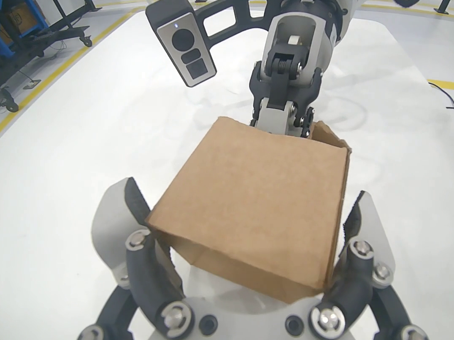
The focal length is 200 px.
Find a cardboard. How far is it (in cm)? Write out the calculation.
Position in the image: (252, 208)
Edge pixels: (184, 165), (339, 226)
Apparent span = √((339 - 184)² + (226 - 165)²) = 167 px
Physical span ≈ 8.5 cm
Depth = focal length × physical span / apparent span = 200 × 8.5 / 167 = 10.2 cm
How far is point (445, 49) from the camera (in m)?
1.610
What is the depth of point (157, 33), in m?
0.145
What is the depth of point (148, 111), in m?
0.259
